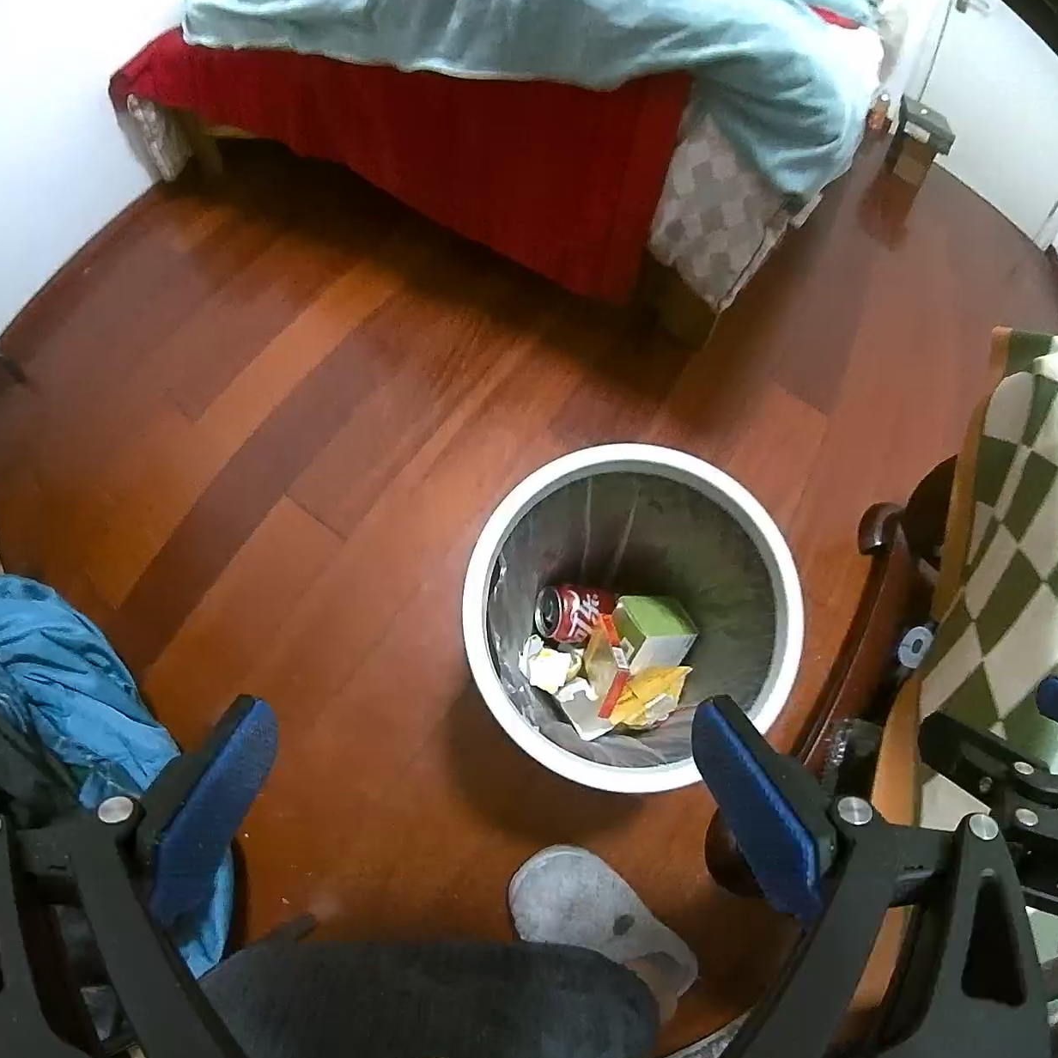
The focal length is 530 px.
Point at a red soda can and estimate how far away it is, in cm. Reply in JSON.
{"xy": [567, 610], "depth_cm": 51.4}
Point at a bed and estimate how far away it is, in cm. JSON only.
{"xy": [441, 137], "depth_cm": 57.9}
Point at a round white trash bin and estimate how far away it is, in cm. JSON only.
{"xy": [477, 566], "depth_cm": 35.4}
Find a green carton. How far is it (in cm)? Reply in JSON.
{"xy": [658, 626], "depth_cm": 47.6}
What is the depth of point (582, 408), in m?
0.713
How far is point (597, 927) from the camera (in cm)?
41.6
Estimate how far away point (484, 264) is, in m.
0.830
